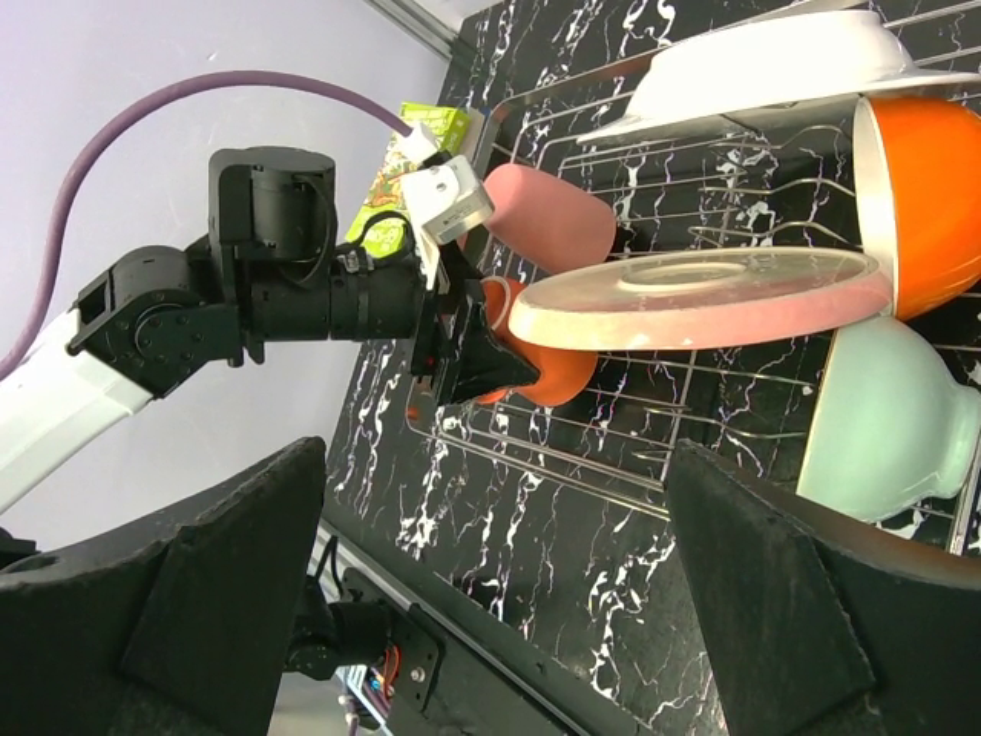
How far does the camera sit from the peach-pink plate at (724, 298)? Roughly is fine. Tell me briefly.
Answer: Maybe 271 millimeters.
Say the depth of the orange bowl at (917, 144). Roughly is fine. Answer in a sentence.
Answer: The camera is 260 millimeters from the orange bowl at (917, 144).
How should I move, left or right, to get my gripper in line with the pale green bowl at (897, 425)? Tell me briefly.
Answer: The pale green bowl at (897, 425)? right.
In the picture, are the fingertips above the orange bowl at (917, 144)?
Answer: No.
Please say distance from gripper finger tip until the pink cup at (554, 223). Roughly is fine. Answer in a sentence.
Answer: It's 362 millimeters.
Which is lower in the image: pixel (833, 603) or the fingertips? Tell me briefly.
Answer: In the image, pixel (833, 603) appears lower than the fingertips.
